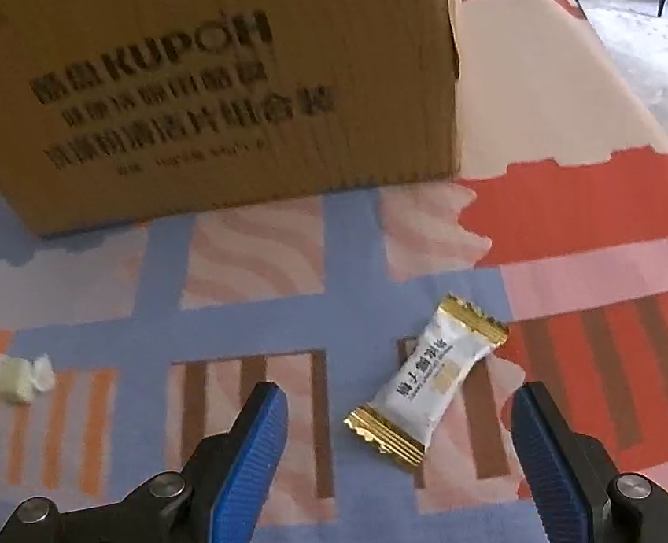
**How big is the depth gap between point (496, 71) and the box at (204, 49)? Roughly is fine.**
Point (496, 71) sits 97 millimetres further back.

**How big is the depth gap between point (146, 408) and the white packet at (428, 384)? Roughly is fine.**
Point (146, 408) sits 27 millimetres further back.

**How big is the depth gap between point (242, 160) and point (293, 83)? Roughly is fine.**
Point (242, 160) sits 33 millimetres further back.

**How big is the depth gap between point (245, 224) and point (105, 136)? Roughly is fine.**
Point (245, 224) sits 32 millimetres further back.

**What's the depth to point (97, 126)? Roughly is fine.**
Somewhere near 174 millimetres.

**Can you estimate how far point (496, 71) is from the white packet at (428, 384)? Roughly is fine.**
Around 190 millimetres, point to point.

